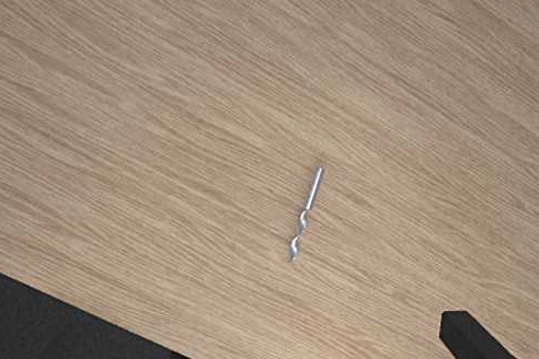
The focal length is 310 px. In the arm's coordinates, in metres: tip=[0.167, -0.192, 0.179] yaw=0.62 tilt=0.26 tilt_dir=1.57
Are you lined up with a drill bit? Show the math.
Drill bit: pixel (305, 213)
Where the gripper would land: (230, 220)
Gap right in the image ≈ 0.081 m
Gap up in the image ≈ 0.005 m
Image right, in the arm's axes = (cos(yaw), sin(yaw)) = (cos(0.62), sin(0.62)) = (0.814, 0.581)
Image up, in the arm's axes = (-sin(yaw), cos(yaw)) = (-0.581, 0.814)
Move = gap right * image right + gap up * image up = 0.081 * (0.814, 0.581) + 0.005 * (-0.581, 0.814) = (0.063, 0.051) m
Target = tip + move = (0.167, -0.192) + (0.063, 0.051) = (0.230, -0.141) m
Distance to move = sqrt(0.063^2 + 0.051^2) = 0.081 m
Lined up (within 0.02 m)? 0.081 >= 0.02, so no
